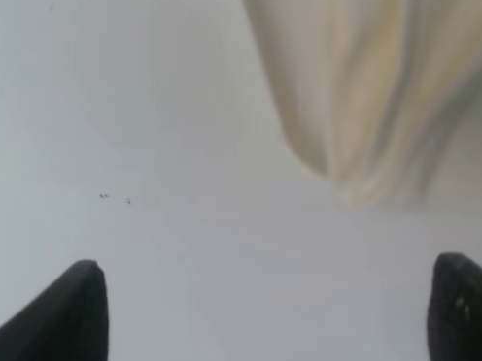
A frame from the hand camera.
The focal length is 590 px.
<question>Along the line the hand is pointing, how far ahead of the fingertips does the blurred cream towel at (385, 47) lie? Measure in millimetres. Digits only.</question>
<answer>107</answer>
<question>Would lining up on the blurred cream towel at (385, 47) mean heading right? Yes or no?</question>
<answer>Yes.</answer>
